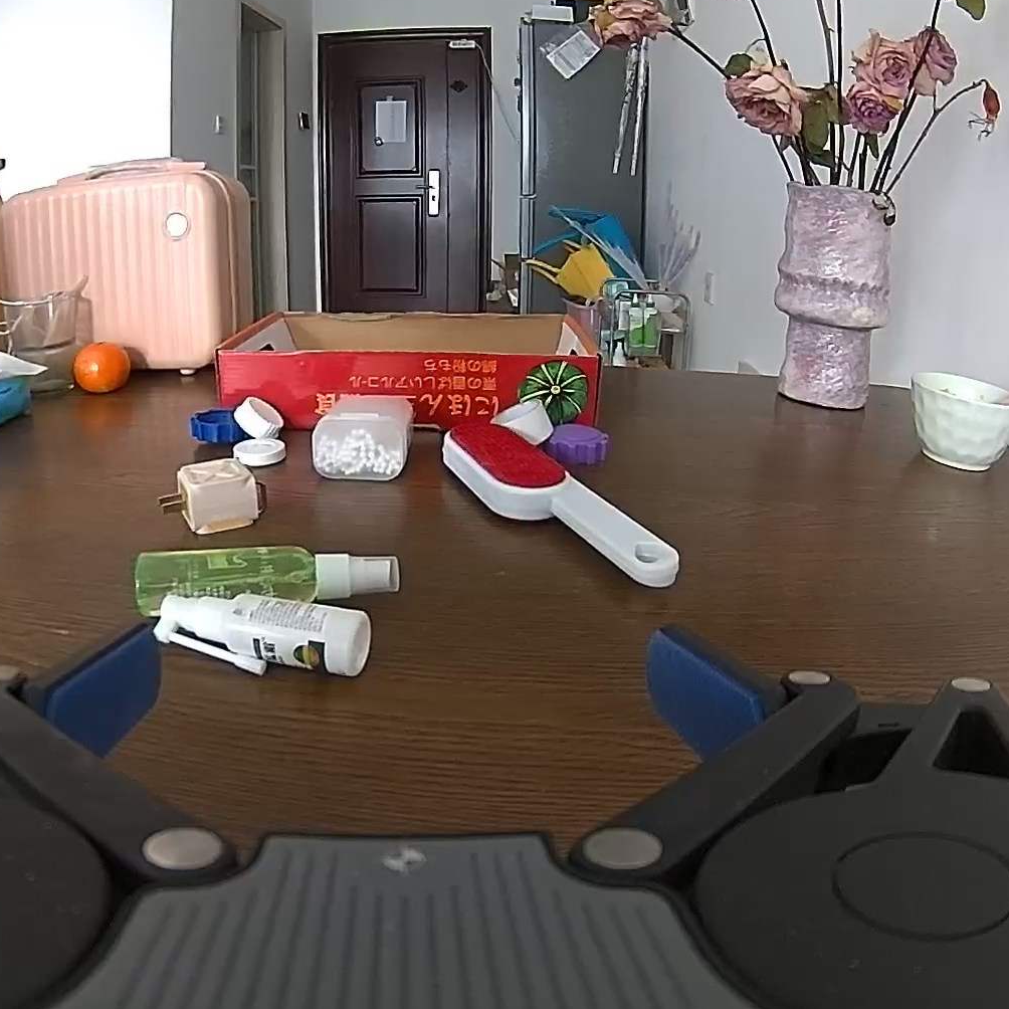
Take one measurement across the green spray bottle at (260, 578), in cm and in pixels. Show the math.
Physical size ~ 13.0 cm
Edge pixels: (134, 584), (398, 572)
Apparent size = sqrt((398 - 134)**2 + (584 - 572)**2) = 264 px
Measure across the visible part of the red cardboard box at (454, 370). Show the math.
Physical size ~ 32.5 cm
Edge pixels: (217, 370), (599, 370)
Apparent size = 599 - 217 = 382 px
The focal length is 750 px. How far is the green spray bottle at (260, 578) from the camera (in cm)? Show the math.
Depth = focal length * physical size / apparent size = 750 * 13.0 / 264 = 36.9 cm
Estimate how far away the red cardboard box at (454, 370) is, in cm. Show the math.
Depth = focal length * physical size / apparent size = 750 * 32.5 / 382 = 63.8 cm
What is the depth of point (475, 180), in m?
4.80
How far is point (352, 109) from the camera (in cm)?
475.1
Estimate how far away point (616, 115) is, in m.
2.98
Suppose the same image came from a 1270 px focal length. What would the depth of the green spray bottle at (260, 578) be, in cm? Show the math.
Depth = focal length * physical size / apparent size = 1270 * 13.0 / 264 = 62.5 cm
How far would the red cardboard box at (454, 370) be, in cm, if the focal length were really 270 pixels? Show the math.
Depth = focal length * physical size / apparent size = 270 * 32.5 / 382 = 23.0 cm
